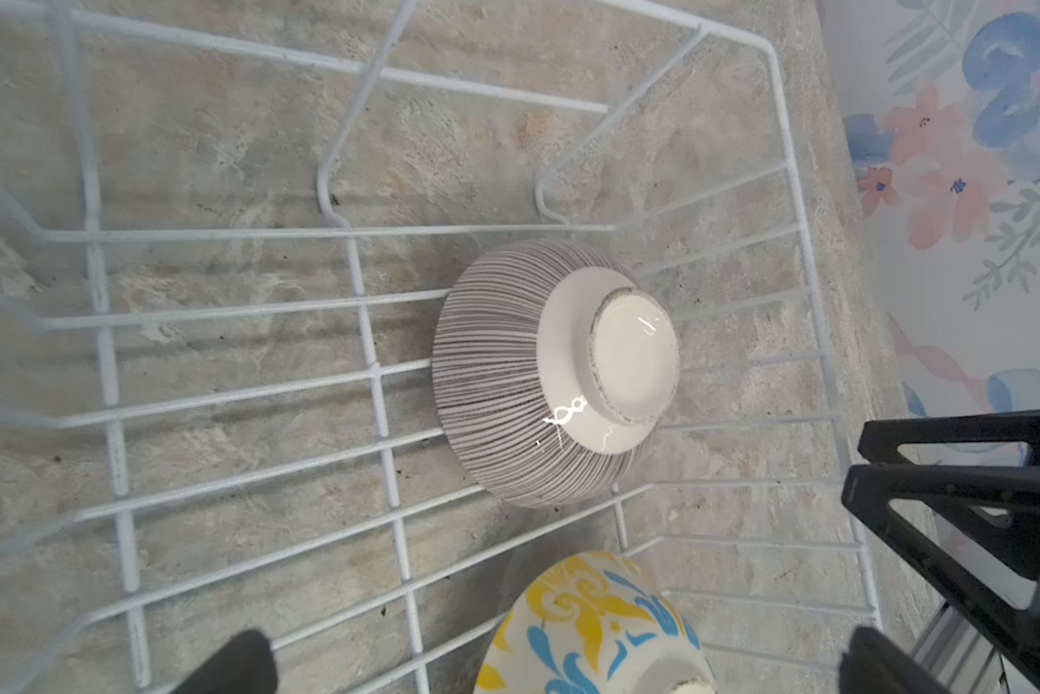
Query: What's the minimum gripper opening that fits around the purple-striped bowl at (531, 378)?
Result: Roughly 4 inches
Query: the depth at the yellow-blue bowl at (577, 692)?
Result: Roughly 8 inches
